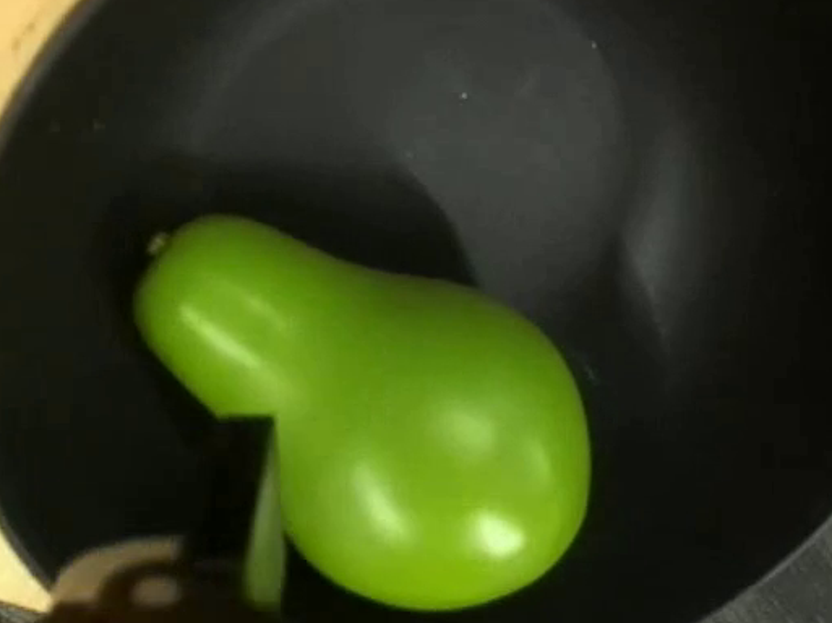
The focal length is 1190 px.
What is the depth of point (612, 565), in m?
0.249
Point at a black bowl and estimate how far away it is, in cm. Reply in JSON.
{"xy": [777, 240], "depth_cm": 24.1}
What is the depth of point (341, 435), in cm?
21.3
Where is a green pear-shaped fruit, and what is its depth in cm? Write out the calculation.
Position in the image: (437, 435)
Edge pixels: (260, 223), (526, 585)
Size in the image = sqrt((526 - 260)^2 + (585 - 223)^2) = 449 px
Actual size: about 8.4 cm
Depth = focal length * actual size / size in the image = 1190 * 8.4 / 449 = 22.3 cm
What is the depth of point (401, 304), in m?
0.218
